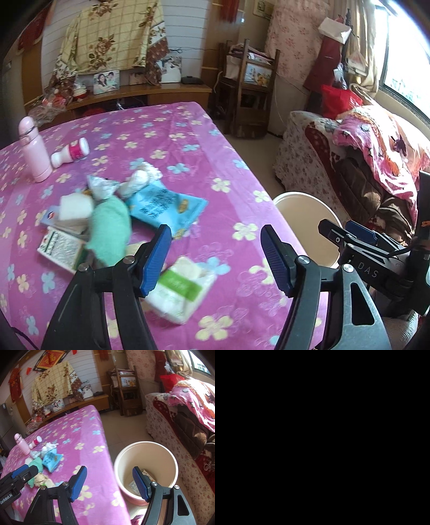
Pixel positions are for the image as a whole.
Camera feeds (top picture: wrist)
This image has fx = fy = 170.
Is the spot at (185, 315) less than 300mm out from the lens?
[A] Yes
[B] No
A
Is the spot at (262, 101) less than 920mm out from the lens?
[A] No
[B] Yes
A
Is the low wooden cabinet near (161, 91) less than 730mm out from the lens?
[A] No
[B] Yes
A
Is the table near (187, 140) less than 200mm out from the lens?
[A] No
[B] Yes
A
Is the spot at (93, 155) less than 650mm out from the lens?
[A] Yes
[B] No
A
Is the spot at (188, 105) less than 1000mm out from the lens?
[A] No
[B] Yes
B
